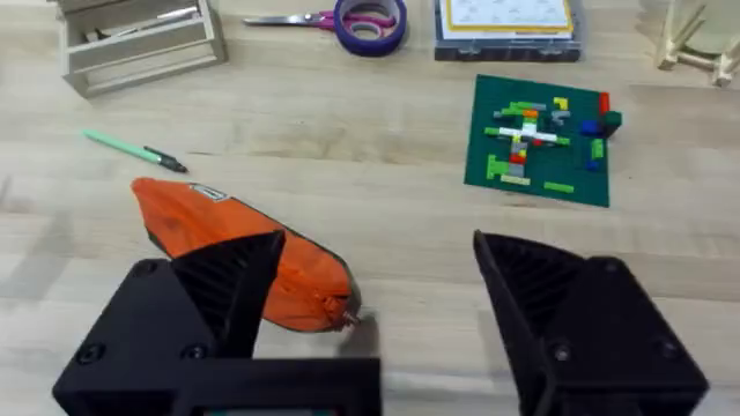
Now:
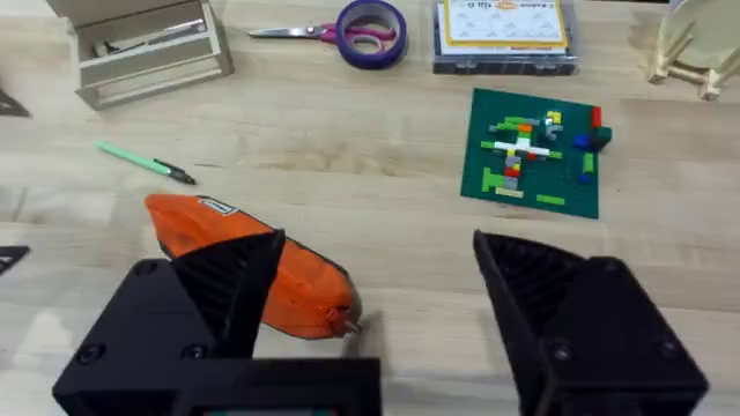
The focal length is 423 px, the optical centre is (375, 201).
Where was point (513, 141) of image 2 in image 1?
[519, 127]
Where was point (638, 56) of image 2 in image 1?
[646, 42]
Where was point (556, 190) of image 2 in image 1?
[564, 177]
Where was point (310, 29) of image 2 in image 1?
[308, 16]
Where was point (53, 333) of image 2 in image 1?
[34, 327]
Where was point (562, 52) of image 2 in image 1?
[568, 37]
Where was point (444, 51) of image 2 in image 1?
[446, 36]
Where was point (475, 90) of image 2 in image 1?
[479, 77]
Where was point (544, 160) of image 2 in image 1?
[551, 146]
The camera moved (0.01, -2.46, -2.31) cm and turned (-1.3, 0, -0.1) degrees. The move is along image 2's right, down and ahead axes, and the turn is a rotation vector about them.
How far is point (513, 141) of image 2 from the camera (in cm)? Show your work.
Match in image 1: (519, 127)
Lens distortion: small
With the camera's turn undone = (519, 127) rotated by (1.3, 0, 0.1) degrees = (520, 117)
Shift in y = 117 - 141 = -24 px
Pixels from centre = 117 - 201 = -84 px
Depth = (focal length · move down - pixels from centre · move ahead) / shift = (423 · (-2.46) - (-84) · (-2.31)) / (-24) = (-1040.58 - 194.04) / (-24) = -1234.62 / (-24) = 51.4 cm
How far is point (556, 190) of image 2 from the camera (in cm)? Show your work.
Match in image 1: (564, 177)
Lens distortion: small
With the camera's turn undone = (564, 177) rotated by (1.3, 0, 0.1) degrees = (564, 168)
Shift in y = 168 - 190 = -22 px
Pixels from centre = 168 - 201 = -33 px
Depth = (focal length · move down - pixels from centre · move ahead) / shift = (423 · (-2.46) - (-33) · (-2.31)) / (-22) = (-1040.58 - 76.23) / (-22) = -1116.81 / (-22) = 50.8 cm
